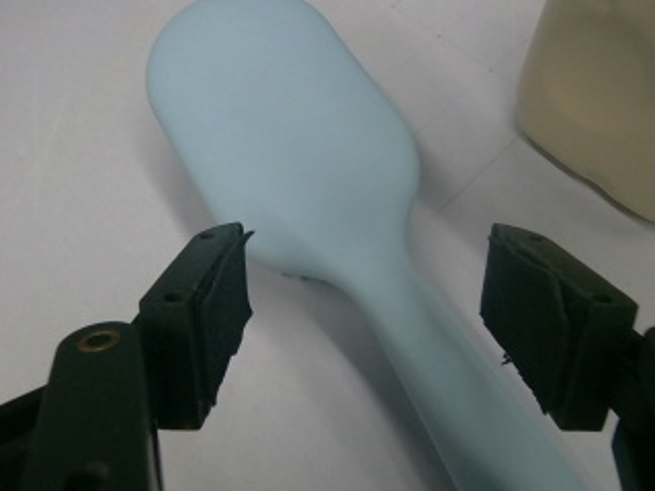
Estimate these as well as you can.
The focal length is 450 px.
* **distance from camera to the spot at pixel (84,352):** 6.5cm.
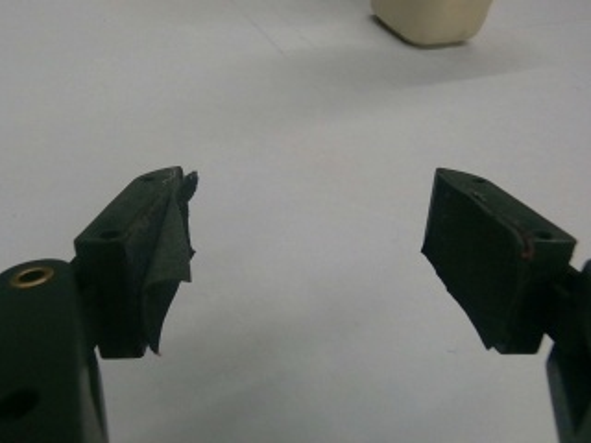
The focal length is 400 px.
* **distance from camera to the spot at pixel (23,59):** 23.9cm.
